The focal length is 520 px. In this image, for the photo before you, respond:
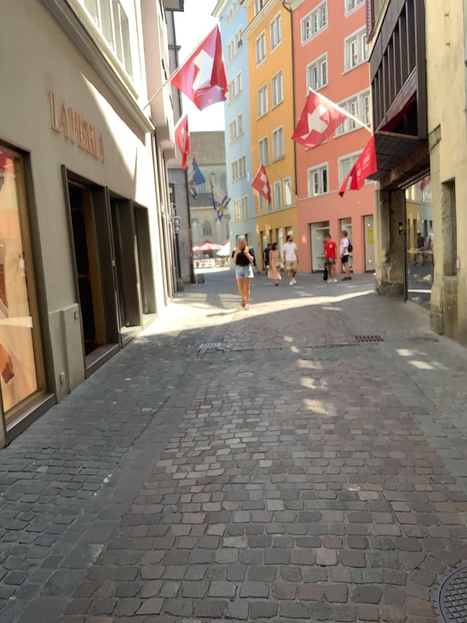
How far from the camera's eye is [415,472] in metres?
3.09

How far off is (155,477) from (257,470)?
629 millimetres

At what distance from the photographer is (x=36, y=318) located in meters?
4.78

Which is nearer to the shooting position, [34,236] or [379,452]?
[379,452]

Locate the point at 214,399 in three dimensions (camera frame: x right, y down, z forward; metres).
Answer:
(-0.19, 0.82, 4.83)

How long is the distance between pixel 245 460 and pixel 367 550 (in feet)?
3.90

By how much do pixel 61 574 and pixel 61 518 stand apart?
1.69 ft

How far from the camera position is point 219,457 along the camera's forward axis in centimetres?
345

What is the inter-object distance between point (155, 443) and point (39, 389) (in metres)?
1.68

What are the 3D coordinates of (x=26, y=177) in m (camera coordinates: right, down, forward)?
(-1.87, -1.19, 4.72)

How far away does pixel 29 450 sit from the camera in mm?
3691

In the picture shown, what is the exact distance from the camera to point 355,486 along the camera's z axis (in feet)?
9.59

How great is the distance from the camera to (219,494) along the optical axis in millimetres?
2926

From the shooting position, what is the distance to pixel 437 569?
7.16 ft

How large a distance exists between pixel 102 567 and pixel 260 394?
272 cm

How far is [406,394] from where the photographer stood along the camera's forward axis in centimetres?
461

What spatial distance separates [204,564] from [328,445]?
1.50 meters

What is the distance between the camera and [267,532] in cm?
249

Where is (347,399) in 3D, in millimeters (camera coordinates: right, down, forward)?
(988, 779, 4562)
